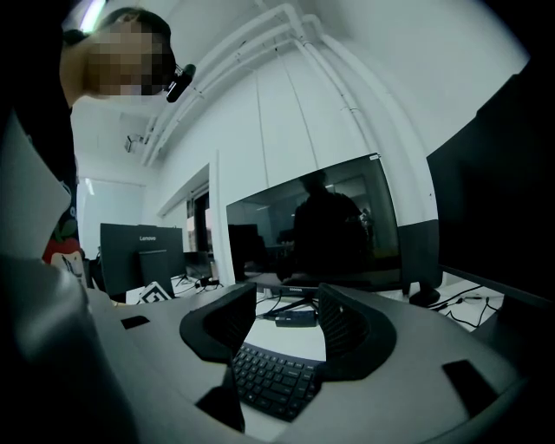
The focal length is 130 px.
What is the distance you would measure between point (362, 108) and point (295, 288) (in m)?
0.875

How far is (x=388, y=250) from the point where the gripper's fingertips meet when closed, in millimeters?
316

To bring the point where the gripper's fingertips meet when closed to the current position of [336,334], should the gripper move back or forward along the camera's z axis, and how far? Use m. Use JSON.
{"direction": "back", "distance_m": 0.040}

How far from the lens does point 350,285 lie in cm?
31.5

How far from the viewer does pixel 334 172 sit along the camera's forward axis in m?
0.347

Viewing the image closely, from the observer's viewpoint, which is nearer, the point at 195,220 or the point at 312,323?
the point at 312,323

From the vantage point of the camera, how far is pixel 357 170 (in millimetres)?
314

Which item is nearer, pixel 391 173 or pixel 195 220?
pixel 391 173

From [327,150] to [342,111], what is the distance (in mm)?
202

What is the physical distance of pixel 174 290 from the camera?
2.315 ft

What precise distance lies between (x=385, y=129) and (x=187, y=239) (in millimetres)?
2169

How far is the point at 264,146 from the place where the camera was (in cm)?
78.3

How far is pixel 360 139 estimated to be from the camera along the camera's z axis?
43.5cm

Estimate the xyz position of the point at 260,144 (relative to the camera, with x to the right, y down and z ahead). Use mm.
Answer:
(-152, -513, 797)

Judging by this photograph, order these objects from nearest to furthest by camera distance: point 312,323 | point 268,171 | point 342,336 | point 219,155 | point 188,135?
point 342,336, point 312,323, point 268,171, point 219,155, point 188,135

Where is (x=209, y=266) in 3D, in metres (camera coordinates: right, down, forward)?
(-0.540, 0.332, 0.860)

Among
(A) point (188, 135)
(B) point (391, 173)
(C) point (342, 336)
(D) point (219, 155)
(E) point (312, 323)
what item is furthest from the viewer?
(A) point (188, 135)

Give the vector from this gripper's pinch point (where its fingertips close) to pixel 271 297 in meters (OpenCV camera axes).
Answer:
(-0.047, 0.301, 0.457)

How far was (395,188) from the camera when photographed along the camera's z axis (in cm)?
43.1

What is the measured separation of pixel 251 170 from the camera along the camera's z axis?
820 millimetres

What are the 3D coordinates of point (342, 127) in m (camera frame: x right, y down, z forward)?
(0.302, -0.481, 0.561)

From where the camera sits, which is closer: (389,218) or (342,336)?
(342,336)

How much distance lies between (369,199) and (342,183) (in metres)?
0.086

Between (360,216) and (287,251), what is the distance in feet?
0.794

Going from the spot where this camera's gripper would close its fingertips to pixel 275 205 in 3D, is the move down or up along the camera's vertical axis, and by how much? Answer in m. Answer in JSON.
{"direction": "up", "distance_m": 0.106}

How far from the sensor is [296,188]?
40.8 centimetres

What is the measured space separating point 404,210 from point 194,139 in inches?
81.96
